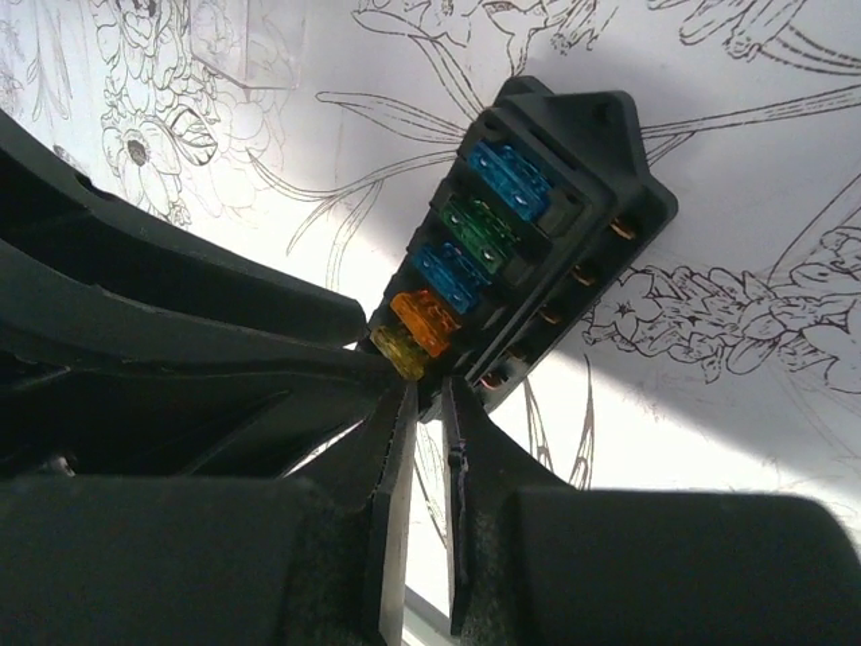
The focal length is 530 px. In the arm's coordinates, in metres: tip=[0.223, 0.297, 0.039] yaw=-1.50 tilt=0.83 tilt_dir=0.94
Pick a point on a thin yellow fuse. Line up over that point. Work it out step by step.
Thin yellow fuse: pixel (398, 349)
Spot straight below the gripper: (417, 388)
Gap right in the image: about -0.003 m
Gap up in the image: about 0.012 m
Image right, in the arm's axes = (cos(yaw), sin(yaw)) = (cos(-1.50), sin(-1.50)) = (0.071, -0.997)
Image up, in the arm's axes = (-sin(yaw), cos(yaw)) = (0.997, 0.071)
Move = gap right * image right + gap up * image up = -0.003 * (0.071, -0.997) + 0.012 * (0.997, 0.071) = (0.012, 0.004) m
New position = tip + move = (0.223, 0.297) + (0.012, 0.004) = (0.235, 0.301) m
Distance to move = sqrt(0.012^2 + 0.004^2) = 0.013 m
Already lined up (within 0.02 m)? 0.013 < 0.02, so yes
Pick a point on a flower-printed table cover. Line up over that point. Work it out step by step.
Flower-printed table cover: pixel (709, 376)
Spot straight below the gripper: (417, 388)
Gap right in the image: about 0.067 m
Gap up in the image: about 0.012 m
Image right, in the arm's axes = (cos(yaw), sin(yaw)) = (cos(-1.50), sin(-1.50)) = (0.071, -0.997)
Image up, in the arm's axes = (-sin(yaw), cos(yaw)) = (0.997, 0.071)
Move = gap right * image right + gap up * image up = 0.067 * (0.071, -0.997) + 0.012 * (0.997, 0.071) = (0.017, -0.066) m
New position = tip + move = (0.223, 0.297) + (0.017, -0.066) = (0.240, 0.231) m
Distance to move = sqrt(0.017^2 + (-0.066)^2) = 0.068 m
Already lined up (within 0.02 m)? 0.068 >= 0.02, so no
